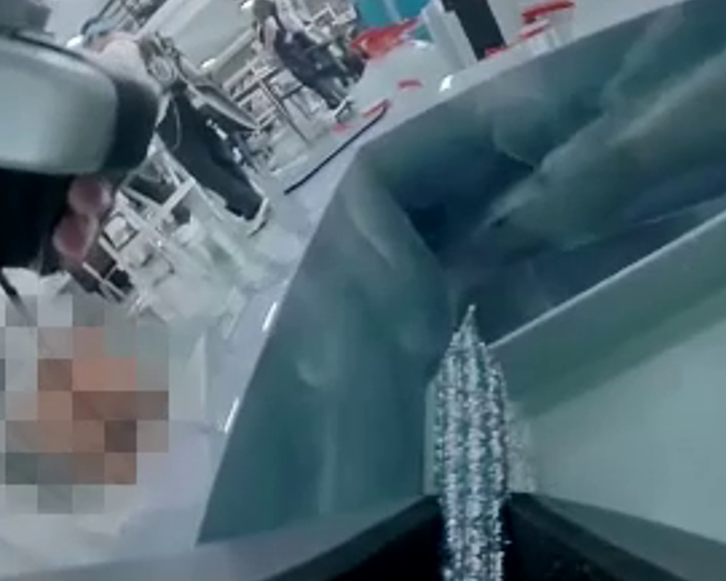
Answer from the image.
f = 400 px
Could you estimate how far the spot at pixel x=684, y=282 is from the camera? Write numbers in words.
Five inches.
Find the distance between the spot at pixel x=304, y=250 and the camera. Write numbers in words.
Six inches.
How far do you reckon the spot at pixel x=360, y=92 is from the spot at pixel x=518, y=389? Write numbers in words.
Forty-three inches.
